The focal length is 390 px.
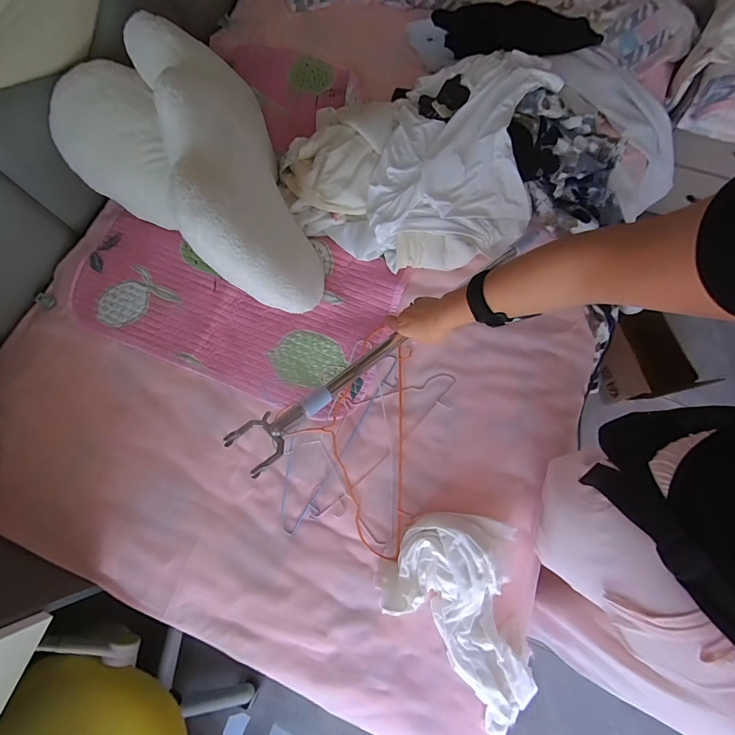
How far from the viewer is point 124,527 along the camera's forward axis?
0.734 metres

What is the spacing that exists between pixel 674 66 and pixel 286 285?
1.127 m

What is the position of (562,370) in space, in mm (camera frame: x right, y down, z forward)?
(393, 5, 807)

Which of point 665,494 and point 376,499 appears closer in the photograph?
point 665,494

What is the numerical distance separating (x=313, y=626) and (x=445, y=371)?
1.711 ft

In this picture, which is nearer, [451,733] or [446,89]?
[451,733]

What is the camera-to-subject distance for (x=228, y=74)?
76.5 cm

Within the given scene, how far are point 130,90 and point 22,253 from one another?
41.9 cm

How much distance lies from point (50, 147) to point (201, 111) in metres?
0.384

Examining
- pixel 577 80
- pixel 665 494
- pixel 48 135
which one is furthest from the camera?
pixel 577 80

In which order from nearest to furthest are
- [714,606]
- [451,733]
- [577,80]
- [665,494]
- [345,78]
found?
[714,606] → [665,494] → [451,733] → [577,80] → [345,78]

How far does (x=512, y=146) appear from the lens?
77.9cm

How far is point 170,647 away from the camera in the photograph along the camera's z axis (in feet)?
3.284

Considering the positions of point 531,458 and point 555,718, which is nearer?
point 531,458

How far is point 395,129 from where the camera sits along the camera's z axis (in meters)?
0.817

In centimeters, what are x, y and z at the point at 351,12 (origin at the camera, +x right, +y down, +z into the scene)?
(-4.2, -95.7, 103.0)

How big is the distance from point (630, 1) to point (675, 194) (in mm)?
526

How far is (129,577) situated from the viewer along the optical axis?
0.714m

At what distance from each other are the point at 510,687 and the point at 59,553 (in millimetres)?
811

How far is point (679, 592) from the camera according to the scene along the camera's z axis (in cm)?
33.6

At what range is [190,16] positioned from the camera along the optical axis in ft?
3.100

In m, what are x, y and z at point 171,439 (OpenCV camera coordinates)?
(-0.387, 0.142, 0.770)

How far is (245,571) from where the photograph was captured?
722mm
